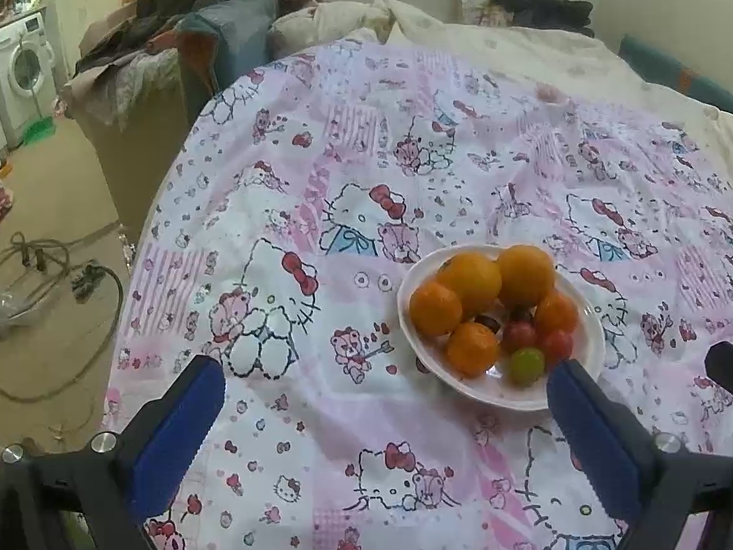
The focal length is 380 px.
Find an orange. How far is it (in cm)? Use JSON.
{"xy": [525, 269], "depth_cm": 34.1}
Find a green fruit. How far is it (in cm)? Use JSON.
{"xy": [525, 364], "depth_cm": 28.8}
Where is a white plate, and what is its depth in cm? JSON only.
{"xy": [587, 344], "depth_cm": 31.4}
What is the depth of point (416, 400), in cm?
27.2
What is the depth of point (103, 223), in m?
1.075
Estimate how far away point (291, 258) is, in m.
0.345
